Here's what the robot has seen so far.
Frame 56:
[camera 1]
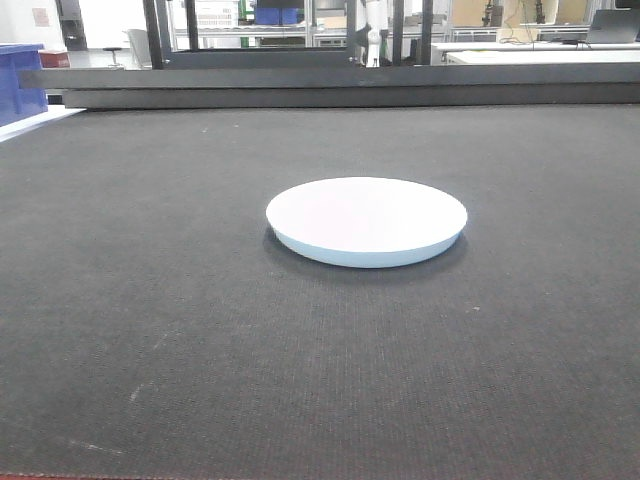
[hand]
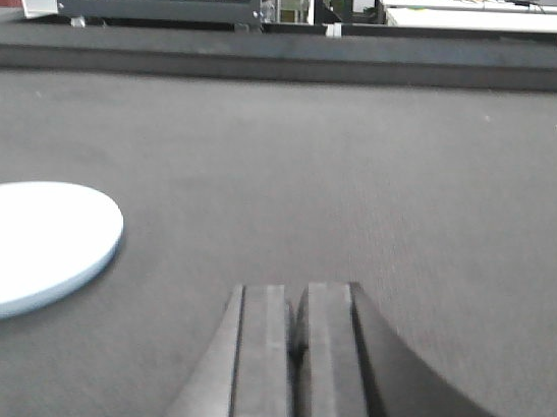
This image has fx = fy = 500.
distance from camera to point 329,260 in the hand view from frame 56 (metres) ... 0.41
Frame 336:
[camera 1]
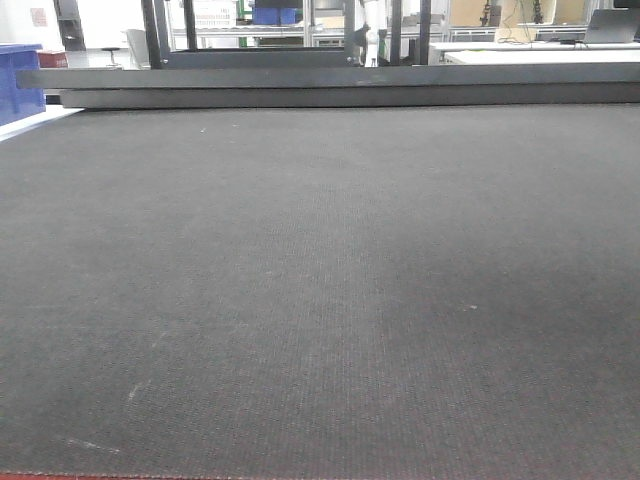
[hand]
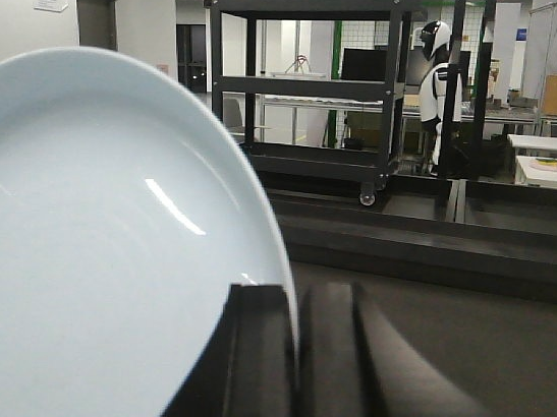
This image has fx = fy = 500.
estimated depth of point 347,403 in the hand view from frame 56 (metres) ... 0.08
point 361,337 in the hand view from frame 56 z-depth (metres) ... 0.10
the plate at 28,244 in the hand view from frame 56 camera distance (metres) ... 0.41
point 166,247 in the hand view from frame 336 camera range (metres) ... 0.17
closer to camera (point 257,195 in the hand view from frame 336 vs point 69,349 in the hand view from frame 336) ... point 257,195 in the hand view from frame 336
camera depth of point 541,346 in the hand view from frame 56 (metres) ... 0.33
